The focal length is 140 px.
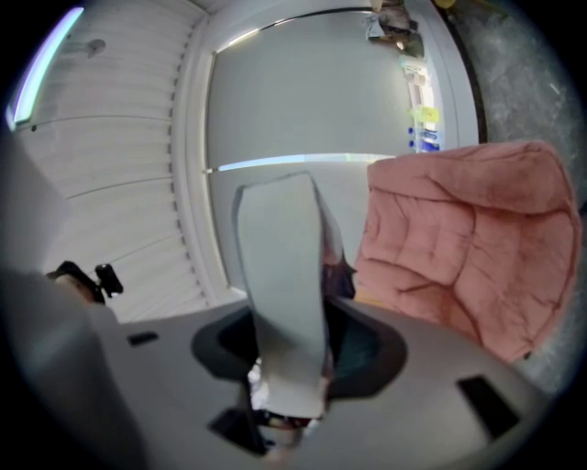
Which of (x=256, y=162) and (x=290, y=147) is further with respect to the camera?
(x=256, y=162)

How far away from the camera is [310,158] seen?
974 mm

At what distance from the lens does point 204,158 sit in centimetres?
136.0

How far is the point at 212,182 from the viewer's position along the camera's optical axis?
4.738ft

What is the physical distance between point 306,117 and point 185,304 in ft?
8.890

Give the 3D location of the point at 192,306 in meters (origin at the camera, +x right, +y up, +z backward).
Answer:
(-1.640, -1.178, -1.686)

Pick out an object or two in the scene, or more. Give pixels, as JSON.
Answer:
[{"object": "pink chair", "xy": [459, 249]}]

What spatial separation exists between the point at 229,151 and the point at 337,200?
1173 mm

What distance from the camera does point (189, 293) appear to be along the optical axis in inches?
65.28

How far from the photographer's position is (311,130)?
89.1 cm

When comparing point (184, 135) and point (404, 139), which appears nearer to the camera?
point (404, 139)

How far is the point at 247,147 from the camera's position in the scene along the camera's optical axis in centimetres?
113.1

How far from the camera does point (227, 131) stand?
1.150 metres

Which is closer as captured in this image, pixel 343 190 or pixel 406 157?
pixel 406 157

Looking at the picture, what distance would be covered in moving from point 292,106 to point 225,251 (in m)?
1.819

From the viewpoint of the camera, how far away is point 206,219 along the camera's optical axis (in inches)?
61.55

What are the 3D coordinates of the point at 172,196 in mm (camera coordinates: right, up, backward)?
(-1560, 426, -1358)

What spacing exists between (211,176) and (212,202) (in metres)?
0.318
